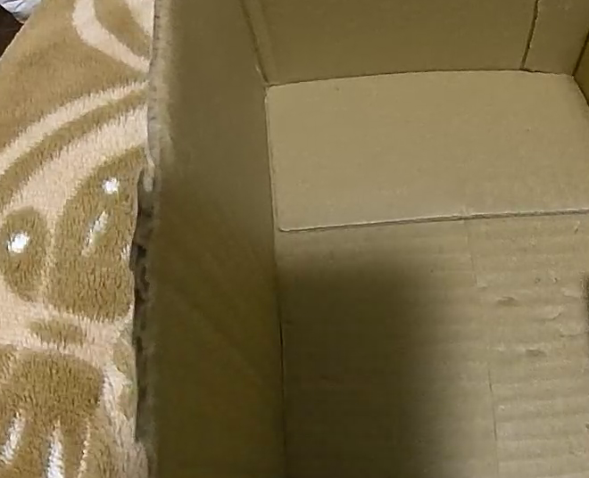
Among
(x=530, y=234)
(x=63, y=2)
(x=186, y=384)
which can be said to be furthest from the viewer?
(x=63, y=2)

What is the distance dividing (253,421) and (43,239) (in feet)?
0.509

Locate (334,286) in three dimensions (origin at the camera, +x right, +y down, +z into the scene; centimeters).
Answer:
(1.3, 1.6, 18.3)

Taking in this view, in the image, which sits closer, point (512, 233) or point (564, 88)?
point (512, 233)

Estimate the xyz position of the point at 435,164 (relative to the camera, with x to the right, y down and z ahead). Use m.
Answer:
(0.051, -0.029, 0.197)

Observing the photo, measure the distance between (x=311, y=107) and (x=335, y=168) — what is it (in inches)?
1.22

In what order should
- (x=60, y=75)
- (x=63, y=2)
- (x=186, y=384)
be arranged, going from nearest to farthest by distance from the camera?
(x=186, y=384), (x=60, y=75), (x=63, y=2)

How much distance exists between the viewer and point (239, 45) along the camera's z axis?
165 millimetres

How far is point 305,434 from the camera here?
162 millimetres

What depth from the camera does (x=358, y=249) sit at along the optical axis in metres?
0.187

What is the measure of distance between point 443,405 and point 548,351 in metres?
0.040

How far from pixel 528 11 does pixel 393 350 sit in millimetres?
136

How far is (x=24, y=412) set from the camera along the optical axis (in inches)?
7.51

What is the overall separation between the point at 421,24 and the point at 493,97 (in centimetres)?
4.2

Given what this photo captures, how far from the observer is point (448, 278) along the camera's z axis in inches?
7.02

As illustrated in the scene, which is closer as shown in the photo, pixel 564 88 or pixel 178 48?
pixel 178 48

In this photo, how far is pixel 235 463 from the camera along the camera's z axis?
9.9 centimetres

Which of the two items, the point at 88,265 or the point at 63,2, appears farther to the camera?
the point at 63,2

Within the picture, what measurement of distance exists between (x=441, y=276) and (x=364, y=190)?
4.2 cm

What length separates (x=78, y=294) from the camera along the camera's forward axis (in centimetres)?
21.0

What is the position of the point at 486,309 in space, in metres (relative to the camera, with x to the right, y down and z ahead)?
(0.063, 0.021, 0.172)

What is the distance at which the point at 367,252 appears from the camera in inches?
7.34

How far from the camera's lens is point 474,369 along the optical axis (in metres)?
0.164
